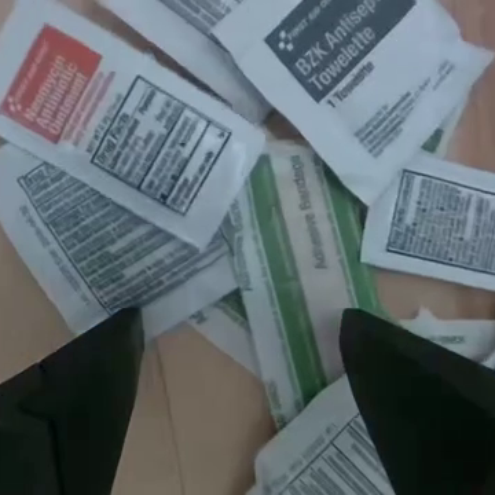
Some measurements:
Horizontally speaking, is the packet near 76,96 right of the tool tip?
no
Is the dark label near 329,33 on the left or right of the gripper as seen in the photo? Tell me briefly.
Relative to the end effector, the dark label near 329,33 falls on the right.
The dark label near 329,33 — depth? No need to be exact. Tell me briefly.
Relative to the camera, the dark label near 329,33 sits at a depth of 4in.
